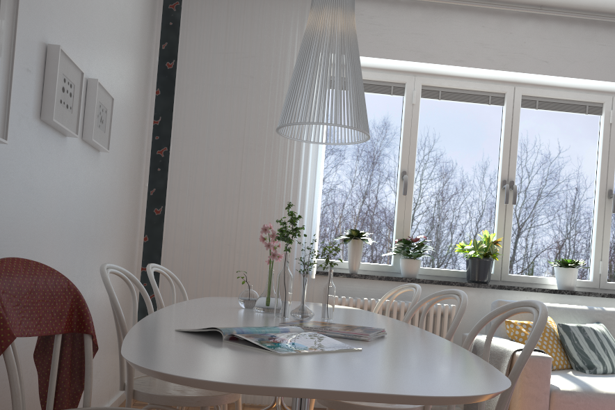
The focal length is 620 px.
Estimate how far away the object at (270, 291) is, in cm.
239.8
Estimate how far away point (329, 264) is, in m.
2.263
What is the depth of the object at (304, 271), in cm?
217.2
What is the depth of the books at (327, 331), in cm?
181.6
